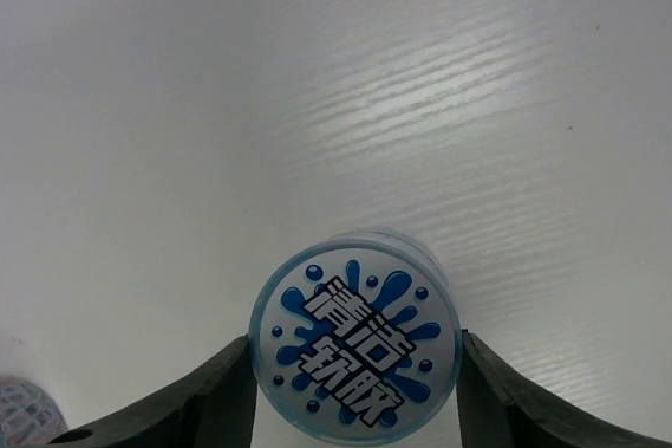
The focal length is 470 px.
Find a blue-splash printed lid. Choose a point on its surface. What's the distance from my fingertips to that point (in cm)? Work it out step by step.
Where the fingertips would meet: pixel (359, 346), depth ≈ 14.9 cm
Blue-splash printed lid: pixel (356, 338), depth ≈ 13.1 cm
Ahead = object depth − fingertip depth = 13.1 − 14.9 = -1.8 cm
Right of the fingertips ≈ 0.0 cm
Down from the fingertips ≈ -0.4 cm
Straight-line distance = √(ahead² + right² + down²) = √((-1.8)² + 0.0² + (-0.4)²) = 1.8 cm
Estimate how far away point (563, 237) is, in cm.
19.7
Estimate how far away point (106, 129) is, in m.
0.200
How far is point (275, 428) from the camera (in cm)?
21.9
